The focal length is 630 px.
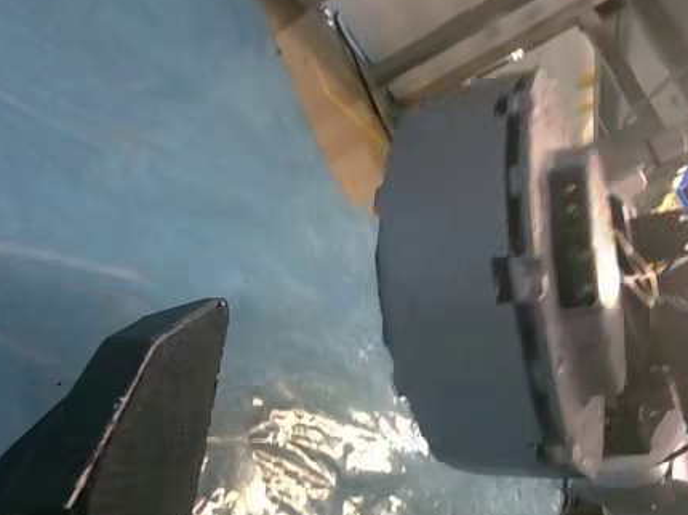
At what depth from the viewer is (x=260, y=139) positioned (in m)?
0.426

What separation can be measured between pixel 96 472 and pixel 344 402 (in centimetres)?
26.9

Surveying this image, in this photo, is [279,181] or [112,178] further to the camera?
[279,181]

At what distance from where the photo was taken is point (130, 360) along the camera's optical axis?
0.076 m

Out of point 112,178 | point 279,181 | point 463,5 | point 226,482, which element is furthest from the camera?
point 463,5

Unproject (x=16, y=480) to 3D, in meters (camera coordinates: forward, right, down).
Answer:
(0.062, -0.032, 0.022)

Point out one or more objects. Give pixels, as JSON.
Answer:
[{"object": "motor housing", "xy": [456, 307]}, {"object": "flanged lid", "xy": [568, 272]}]

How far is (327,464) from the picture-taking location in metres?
0.275

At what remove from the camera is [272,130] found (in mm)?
463

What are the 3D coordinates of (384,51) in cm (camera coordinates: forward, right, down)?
(103.2, 6.8, -33.8)

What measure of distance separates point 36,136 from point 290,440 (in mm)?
149

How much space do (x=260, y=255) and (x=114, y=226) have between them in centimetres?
10.7

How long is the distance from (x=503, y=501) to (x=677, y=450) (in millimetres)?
280

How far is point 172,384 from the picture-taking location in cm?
8.2

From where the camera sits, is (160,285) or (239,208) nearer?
(160,285)

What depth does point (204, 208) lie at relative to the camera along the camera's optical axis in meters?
0.301

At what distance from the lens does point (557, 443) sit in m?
0.099

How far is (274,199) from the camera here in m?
0.393
